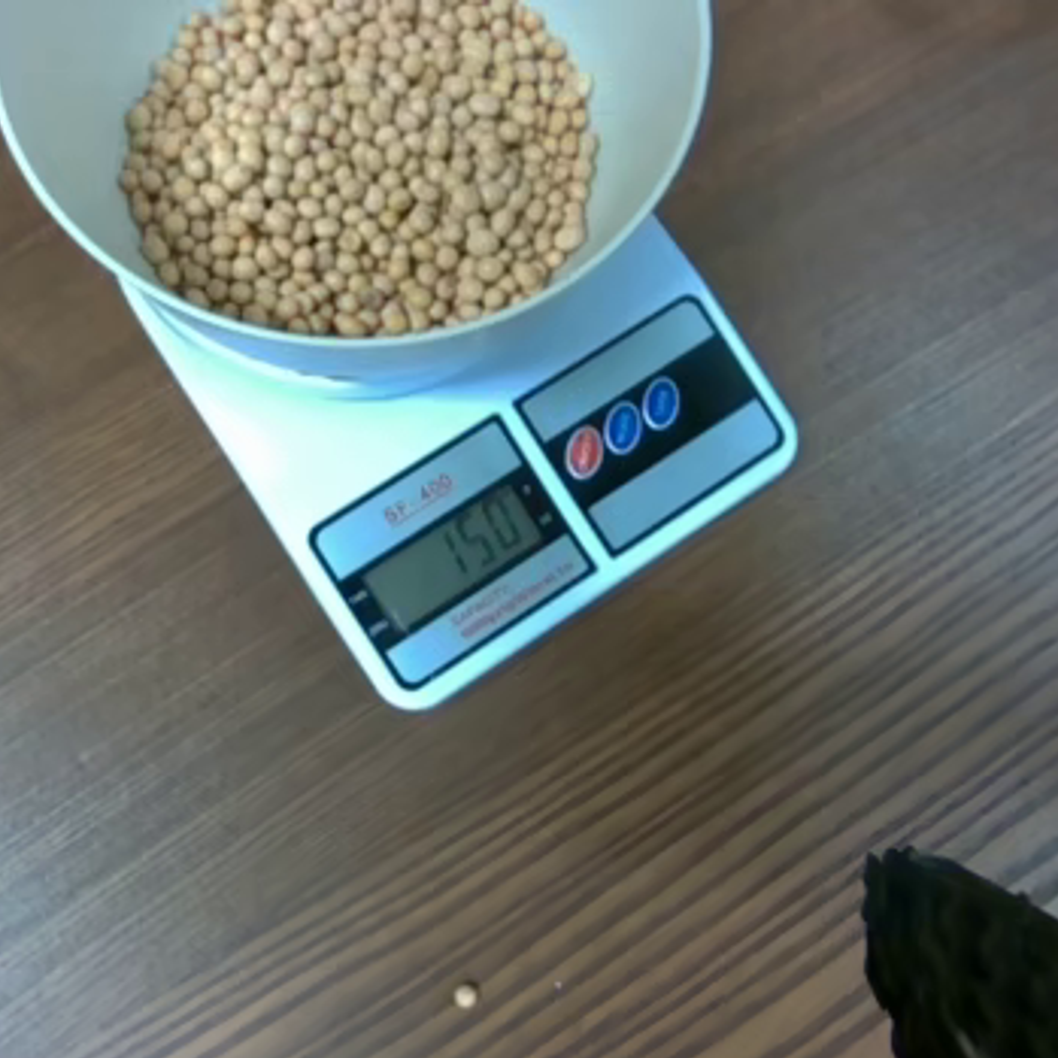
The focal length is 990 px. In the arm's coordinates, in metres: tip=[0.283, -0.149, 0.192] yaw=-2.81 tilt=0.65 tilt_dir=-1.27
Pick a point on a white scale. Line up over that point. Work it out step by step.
White scale: pixel (477, 498)
Where the gripper would land: (416, 790)
Offset right in the picture ≈ 0.017 m
Offset up in the picture ≈ 0.085 m
Picture right, in the arm's axes = (cos(yaw), sin(yaw)) = (cos(-2.81), sin(-2.81)) = (-0.946, -0.326)
Picture up, in the arm's axes = (-sin(yaw), cos(yaw)) = (0.326, -0.946)
Move = offset right × picture right + offset up × picture up = 0.017 × (-0.946, -0.326) + 0.085 × (0.326, -0.946) = (0.012, -0.086) m
Target = tip + move = (0.283, -0.149) + (0.012, -0.086) = (0.295, -0.235) m
Length of the move = √(0.012² + (-0.086)²) = 0.087 m
Lined up before moving (within 0.02 m)? 0.087 ≥ 0.02, so no
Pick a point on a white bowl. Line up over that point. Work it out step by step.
White bowl: pixel (74, 50)
Where the gripper would land: (416, 790)
Offset right in the picture ≈ -0.091 m
Offset up in the picture ≈ 0.188 m
Picture right, in the arm's axes = (cos(yaw), sin(yaw)) = (cos(-2.81), sin(-2.81)) = (-0.946, -0.326)
Picture up, in the arm's axes = (-sin(yaw), cos(yaw)) = (0.326, -0.946)
Move = offset right × picture right + offset up × picture up = -0.091 × (-0.946, -0.326) + 0.188 × (0.326, -0.946) = (0.147, -0.148) m
Target = tip + move = (0.283, -0.149) + (0.147, -0.148) = (0.430, -0.297) m
Length of the move = √(0.147² + (-0.148)²) = 0.209 m
Lined up before moving (within 0.02 m)? 0.209 ≥ 0.02, so no
